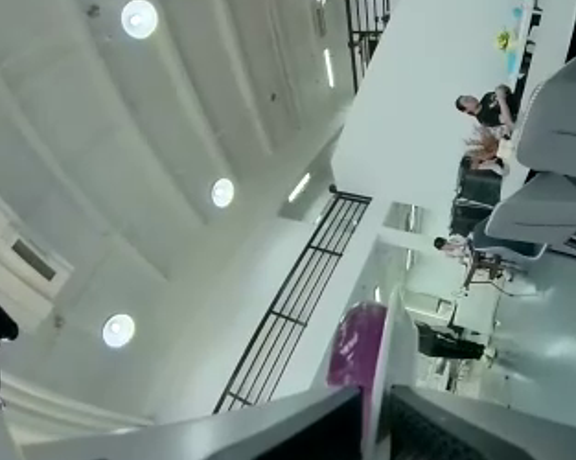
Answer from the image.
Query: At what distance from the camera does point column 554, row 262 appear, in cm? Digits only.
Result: 169.7
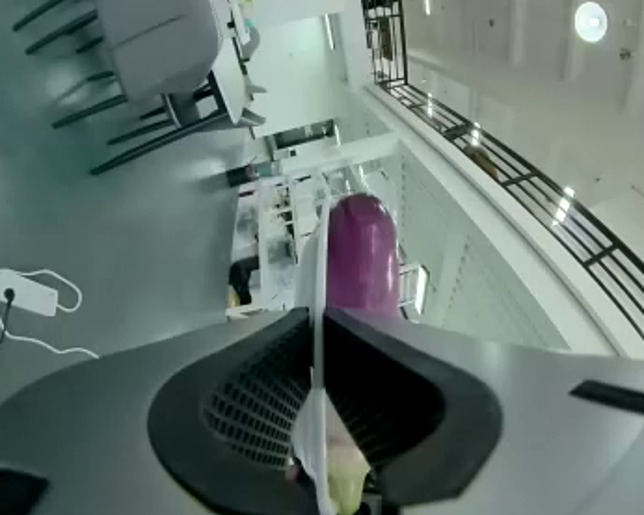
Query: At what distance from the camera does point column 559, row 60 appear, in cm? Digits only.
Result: 359.1
